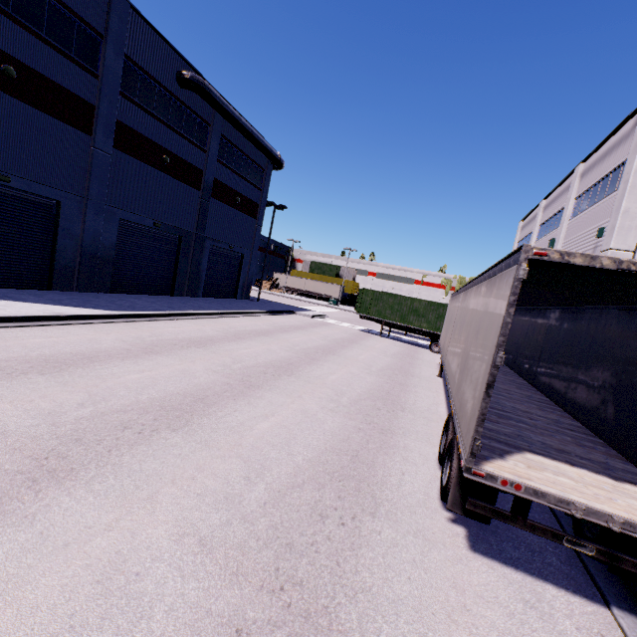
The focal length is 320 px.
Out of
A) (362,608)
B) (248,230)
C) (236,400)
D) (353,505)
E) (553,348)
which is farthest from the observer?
(248,230)

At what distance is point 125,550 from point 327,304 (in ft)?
170

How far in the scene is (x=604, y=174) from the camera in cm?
1878

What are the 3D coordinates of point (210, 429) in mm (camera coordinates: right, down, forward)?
(-2091, 2149, 6168)

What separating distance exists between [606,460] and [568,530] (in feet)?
4.23

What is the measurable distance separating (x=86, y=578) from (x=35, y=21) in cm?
2040

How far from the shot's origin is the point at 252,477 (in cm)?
499

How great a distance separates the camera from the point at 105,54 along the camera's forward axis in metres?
15.6

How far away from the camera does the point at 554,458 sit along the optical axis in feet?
15.4

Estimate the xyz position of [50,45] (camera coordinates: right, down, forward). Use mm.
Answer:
(-11593, -11808, 13766)

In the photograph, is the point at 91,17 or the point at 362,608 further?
the point at 91,17

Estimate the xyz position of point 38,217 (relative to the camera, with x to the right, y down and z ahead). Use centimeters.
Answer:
(-1320, -476, 1501)

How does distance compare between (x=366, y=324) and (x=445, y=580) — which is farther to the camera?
(x=366, y=324)

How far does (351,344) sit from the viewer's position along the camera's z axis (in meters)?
19.3

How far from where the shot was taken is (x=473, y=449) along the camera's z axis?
153 inches

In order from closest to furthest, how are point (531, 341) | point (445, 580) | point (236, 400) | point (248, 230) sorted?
1. point (445, 580)
2. point (236, 400)
3. point (531, 341)
4. point (248, 230)

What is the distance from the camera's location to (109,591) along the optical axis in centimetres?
294

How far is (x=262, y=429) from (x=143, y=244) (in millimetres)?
18652

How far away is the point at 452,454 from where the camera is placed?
5086 millimetres

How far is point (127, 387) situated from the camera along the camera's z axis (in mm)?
7266

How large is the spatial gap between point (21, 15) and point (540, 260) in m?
20.7

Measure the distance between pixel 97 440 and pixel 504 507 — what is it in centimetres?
694

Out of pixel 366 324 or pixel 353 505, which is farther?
pixel 366 324
